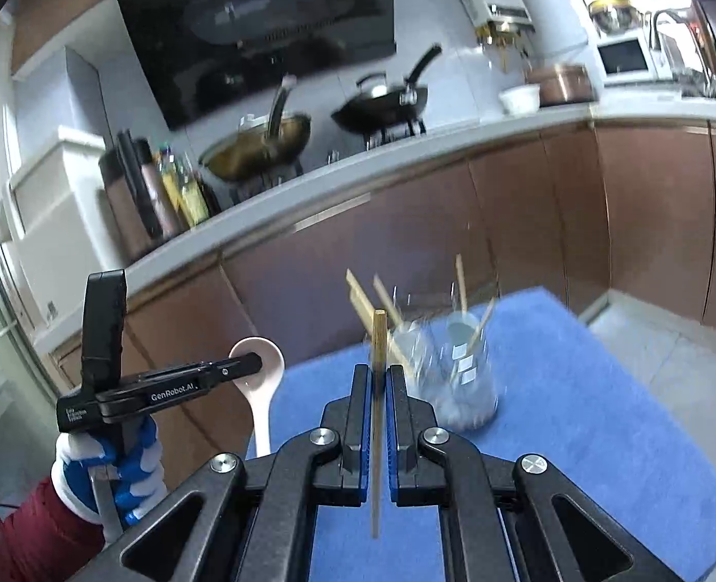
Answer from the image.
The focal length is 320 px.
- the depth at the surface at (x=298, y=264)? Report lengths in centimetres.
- 59.7 cm
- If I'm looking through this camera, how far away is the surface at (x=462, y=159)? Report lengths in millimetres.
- 632 mm
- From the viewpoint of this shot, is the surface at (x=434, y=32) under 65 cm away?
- No
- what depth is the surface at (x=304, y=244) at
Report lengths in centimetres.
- 58.9 cm
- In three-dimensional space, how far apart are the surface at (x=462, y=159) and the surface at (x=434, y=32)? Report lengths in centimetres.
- 94.6 cm
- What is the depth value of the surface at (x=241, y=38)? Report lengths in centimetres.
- 64.2 cm
